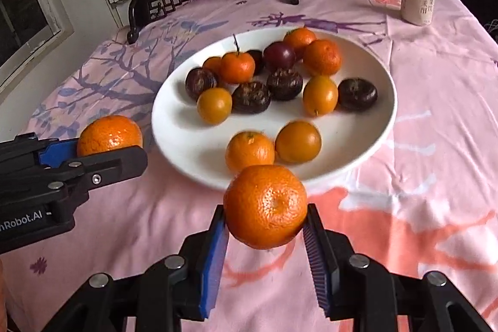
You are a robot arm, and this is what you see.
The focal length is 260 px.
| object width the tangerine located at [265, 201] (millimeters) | 36 |
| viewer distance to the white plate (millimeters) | 254 |
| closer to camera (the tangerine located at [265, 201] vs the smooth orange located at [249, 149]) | tangerine |
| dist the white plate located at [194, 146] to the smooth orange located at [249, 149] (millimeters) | 78 |
